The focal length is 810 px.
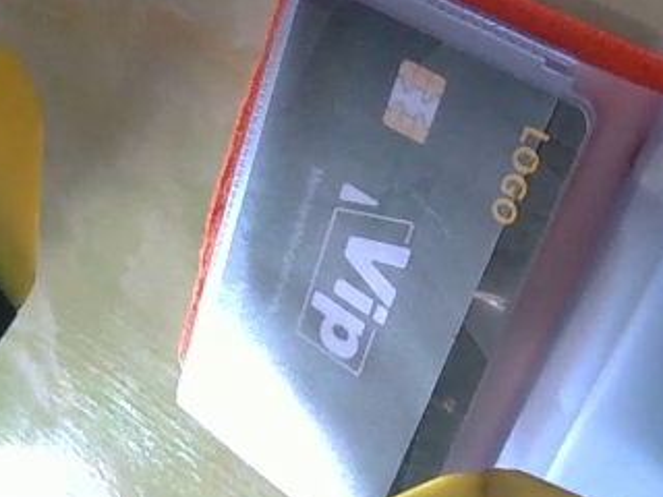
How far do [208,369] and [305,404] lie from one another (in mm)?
26

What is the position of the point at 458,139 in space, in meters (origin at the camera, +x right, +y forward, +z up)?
(0.019, 0.119, 0.016)

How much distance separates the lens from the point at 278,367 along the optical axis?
0.155 m

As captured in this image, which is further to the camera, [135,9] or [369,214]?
[135,9]

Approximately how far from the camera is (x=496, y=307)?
122mm

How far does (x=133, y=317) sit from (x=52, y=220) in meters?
0.032

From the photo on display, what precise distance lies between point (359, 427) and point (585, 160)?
6.4 cm

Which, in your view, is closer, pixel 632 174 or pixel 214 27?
pixel 632 174

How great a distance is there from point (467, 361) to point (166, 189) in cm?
8.0

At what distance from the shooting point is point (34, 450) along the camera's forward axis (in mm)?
227

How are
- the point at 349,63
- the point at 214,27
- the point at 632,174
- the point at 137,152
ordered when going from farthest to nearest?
1. the point at 137,152
2. the point at 214,27
3. the point at 349,63
4. the point at 632,174

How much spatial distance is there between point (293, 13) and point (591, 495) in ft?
0.298

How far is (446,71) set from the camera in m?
0.118

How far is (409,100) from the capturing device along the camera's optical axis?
12.3 cm

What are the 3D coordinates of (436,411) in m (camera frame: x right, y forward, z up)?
(0.017, 0.133, -0.027)

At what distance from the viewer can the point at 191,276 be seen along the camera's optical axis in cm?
17.7

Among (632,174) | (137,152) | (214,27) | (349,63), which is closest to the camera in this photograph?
(632,174)

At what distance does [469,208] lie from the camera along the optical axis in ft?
0.395

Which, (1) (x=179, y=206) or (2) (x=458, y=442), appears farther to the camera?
(1) (x=179, y=206)

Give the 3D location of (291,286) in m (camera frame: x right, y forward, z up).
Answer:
(-0.007, 0.147, -0.007)

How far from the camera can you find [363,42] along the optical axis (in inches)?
4.97

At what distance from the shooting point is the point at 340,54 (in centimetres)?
12.9

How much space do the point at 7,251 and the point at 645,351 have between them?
9.2 centimetres
